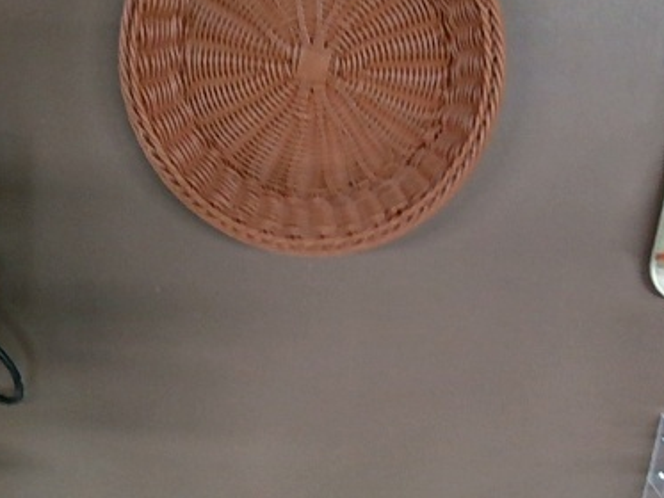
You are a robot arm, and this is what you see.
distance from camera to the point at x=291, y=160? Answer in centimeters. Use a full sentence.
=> Measured from the camera, the point at x=291, y=160 is 59.3 centimeters away.
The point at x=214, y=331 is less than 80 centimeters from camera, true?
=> yes
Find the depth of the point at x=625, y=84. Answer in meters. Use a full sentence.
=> Relative to the camera, the point at x=625, y=84 sits at a depth of 0.582 meters.
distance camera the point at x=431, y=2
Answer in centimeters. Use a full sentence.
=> The distance from the camera to the point at x=431, y=2 is 55.4 centimeters.
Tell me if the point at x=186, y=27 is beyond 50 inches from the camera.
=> no
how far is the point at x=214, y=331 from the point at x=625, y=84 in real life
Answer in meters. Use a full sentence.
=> The direct distance between the point at x=625, y=84 and the point at x=214, y=331 works out to 0.426 meters.
